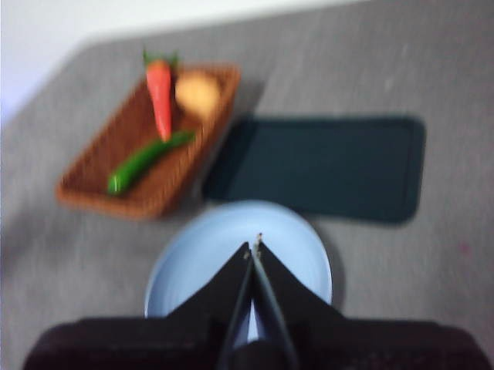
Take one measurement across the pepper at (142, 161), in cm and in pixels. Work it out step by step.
Real span ≈ 14.5 cm
Edge pixels: (106, 189), (184, 130)
Span in pixels = √((184 − 106)² + (189 − 130)²) = 98 px
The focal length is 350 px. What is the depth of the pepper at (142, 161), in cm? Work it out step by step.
Distance from the camera = focal length × real span / span in pixels = 350 × 14.5 / 98 = 51.8 cm
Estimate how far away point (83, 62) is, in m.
0.874
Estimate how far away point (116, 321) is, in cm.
5.8
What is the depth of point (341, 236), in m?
0.381
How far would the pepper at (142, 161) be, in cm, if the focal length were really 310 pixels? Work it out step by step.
Distance from the camera = focal length × real span / span in pixels = 310 × 14.5 / 98 = 45.9 cm
